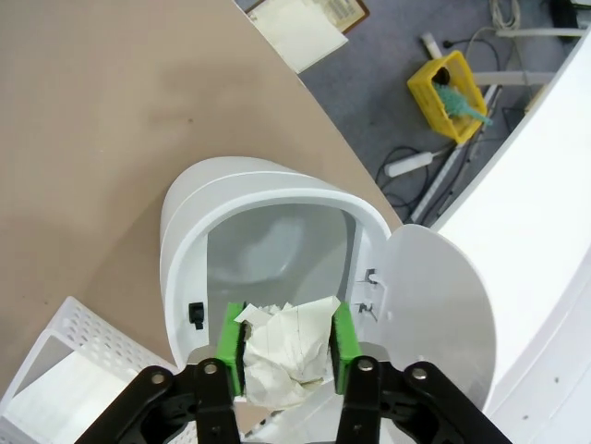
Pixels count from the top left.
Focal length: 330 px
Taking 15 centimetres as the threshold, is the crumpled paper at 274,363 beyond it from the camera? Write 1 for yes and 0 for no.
0
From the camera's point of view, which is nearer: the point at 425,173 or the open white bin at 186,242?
The open white bin at 186,242.
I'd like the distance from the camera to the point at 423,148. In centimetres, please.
145.2 centimetres.
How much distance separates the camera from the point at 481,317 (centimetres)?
10.6 centimetres.
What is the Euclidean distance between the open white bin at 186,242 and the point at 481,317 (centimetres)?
12.4 centimetres.
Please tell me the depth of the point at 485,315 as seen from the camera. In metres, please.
0.104 metres.
